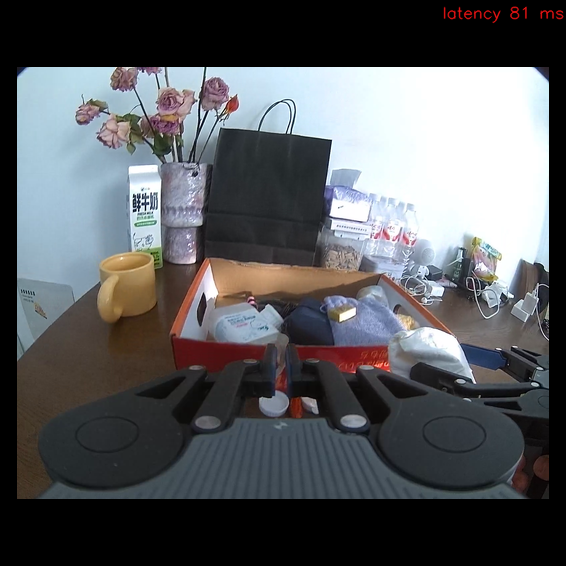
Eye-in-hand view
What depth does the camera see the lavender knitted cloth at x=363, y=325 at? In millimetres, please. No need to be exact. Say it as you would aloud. two hundred ninety-seven millimetres
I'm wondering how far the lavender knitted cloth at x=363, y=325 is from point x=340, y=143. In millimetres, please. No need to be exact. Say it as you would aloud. five hundred nine millimetres
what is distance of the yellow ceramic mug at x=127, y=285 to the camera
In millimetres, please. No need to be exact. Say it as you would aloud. three hundred ten millimetres
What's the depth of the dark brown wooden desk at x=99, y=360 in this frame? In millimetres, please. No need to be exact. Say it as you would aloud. two hundred thirty-nine millimetres
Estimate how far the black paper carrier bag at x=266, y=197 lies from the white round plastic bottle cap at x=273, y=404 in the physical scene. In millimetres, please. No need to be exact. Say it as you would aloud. four hundred twenty-eight millimetres
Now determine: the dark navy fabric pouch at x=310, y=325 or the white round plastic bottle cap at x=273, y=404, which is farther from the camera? the dark navy fabric pouch
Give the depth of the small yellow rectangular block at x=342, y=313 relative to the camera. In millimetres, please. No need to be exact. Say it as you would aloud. three hundred six millimetres
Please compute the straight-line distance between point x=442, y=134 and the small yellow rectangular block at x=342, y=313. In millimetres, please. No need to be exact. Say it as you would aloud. seven hundred twenty-one millimetres
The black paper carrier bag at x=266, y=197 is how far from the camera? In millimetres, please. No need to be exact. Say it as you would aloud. five hundred fifteen millimetres
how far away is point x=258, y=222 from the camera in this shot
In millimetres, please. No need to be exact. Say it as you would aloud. five hundred thirty-four millimetres
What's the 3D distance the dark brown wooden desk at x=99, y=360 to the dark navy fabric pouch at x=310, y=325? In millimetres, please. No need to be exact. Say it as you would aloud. two hundred sixty-nine millimetres
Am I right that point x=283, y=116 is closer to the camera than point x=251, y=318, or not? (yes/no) no
